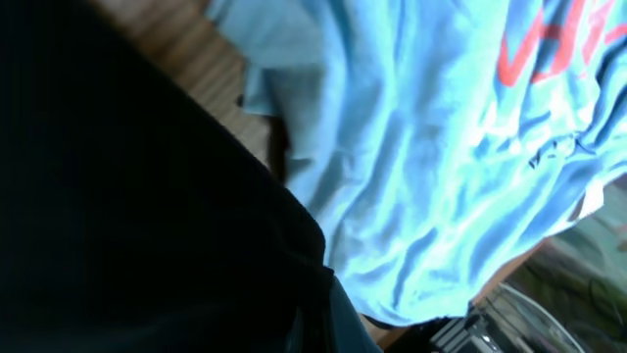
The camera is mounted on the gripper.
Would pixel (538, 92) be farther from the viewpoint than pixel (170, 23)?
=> Yep
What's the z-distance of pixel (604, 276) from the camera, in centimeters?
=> 92.1cm
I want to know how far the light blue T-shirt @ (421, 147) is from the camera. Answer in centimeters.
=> 16.3cm
